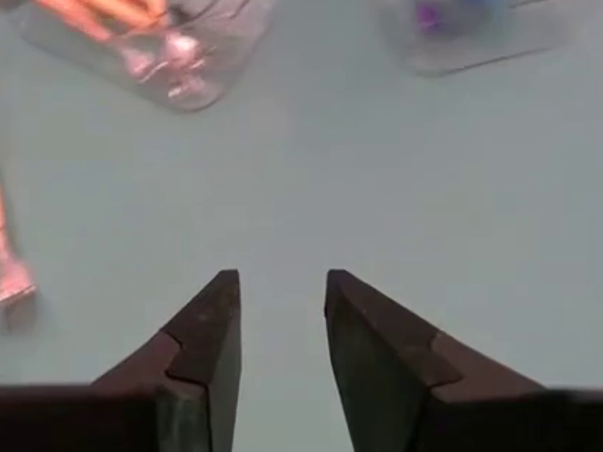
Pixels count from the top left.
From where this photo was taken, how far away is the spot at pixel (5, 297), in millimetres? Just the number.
325
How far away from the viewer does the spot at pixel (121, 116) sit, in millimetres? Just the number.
393
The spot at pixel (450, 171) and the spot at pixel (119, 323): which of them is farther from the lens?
spot at pixel (450, 171)
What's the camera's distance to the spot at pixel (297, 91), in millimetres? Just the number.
407
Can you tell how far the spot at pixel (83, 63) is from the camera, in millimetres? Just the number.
412
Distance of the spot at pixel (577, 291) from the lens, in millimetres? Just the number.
351
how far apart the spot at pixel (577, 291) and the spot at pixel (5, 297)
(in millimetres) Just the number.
407
